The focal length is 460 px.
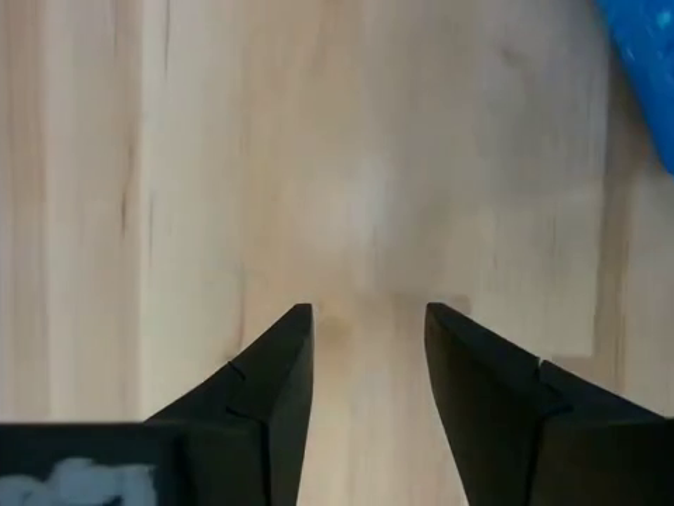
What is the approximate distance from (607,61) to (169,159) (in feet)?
0.544

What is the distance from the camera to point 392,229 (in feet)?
0.560

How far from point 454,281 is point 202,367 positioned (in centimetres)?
10.6

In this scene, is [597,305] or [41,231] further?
[41,231]

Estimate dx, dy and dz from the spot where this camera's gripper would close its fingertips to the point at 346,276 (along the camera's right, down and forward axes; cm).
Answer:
(-0.7, -0.9, 6.5)

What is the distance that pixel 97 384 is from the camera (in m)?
0.196

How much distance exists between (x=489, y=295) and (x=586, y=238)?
0.039 metres

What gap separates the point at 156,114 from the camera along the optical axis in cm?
18.3

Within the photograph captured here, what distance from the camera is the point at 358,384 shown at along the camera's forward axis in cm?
17.6

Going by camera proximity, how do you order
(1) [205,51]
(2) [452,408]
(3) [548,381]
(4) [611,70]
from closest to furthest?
(3) [548,381] < (2) [452,408] < (4) [611,70] < (1) [205,51]

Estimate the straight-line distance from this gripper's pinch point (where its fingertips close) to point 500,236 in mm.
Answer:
77

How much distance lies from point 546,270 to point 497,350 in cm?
9.3

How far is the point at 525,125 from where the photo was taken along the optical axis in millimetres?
161

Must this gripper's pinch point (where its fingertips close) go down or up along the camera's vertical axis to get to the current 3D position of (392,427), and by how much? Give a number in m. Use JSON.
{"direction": "down", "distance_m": 0.049}

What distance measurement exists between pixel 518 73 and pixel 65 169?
184mm

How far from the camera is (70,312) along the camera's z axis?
7.68 inches

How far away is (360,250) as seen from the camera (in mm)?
173

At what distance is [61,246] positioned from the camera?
0.635 feet

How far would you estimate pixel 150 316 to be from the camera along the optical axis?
18.8cm

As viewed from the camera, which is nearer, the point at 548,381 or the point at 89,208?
the point at 548,381

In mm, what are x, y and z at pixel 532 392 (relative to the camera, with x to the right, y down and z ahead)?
(29, 21, 67)

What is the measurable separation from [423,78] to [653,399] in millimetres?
141

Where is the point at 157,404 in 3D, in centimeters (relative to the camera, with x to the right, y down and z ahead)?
(-7.5, 6.3, 19.0)

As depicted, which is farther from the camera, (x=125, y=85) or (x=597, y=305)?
(x=125, y=85)

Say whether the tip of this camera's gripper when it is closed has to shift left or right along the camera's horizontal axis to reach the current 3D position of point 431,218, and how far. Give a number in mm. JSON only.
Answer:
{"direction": "right", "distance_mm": 24}

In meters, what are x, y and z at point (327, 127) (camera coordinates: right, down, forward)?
(-0.003, -0.048, 0.172)

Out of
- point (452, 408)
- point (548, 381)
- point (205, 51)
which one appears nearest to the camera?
point (548, 381)
